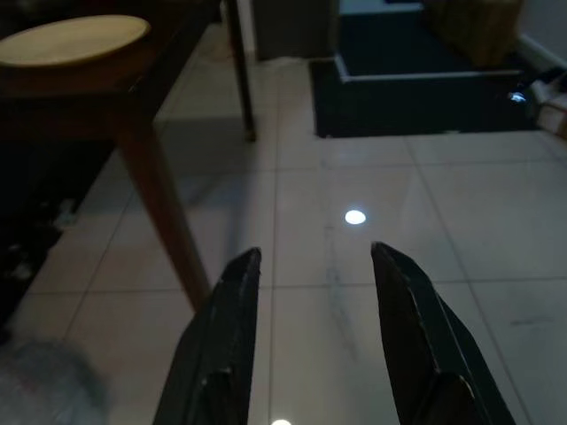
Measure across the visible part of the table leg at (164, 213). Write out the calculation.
Real size ≈ 5.0 cm
Endpoints: (151, 219), (181, 207)
Size in pixels = √((181 − 151)² + (219 − 207)²) = 32 px
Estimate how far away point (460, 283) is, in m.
0.998
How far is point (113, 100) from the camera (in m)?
0.448
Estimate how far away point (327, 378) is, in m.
0.846
